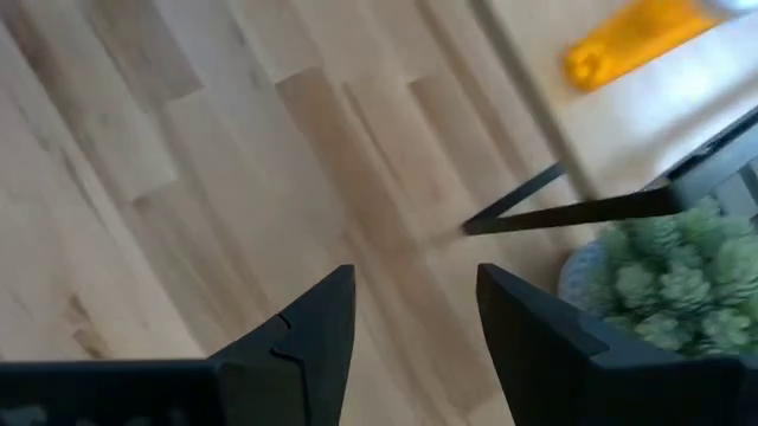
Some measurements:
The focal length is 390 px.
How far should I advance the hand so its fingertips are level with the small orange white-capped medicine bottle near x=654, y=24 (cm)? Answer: roughly 10.7 centimetres
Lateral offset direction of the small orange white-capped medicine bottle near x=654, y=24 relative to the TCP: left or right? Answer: right
